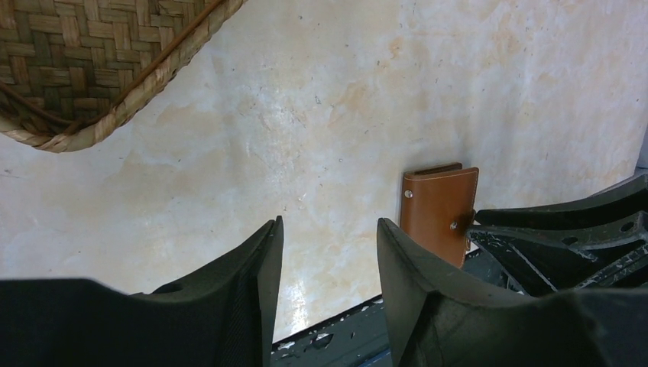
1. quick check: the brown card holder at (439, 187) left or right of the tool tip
right
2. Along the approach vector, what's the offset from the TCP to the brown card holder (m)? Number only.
0.095
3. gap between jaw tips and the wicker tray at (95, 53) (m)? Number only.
0.134
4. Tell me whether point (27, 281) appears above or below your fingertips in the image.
below
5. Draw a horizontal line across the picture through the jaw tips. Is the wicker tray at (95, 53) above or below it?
above
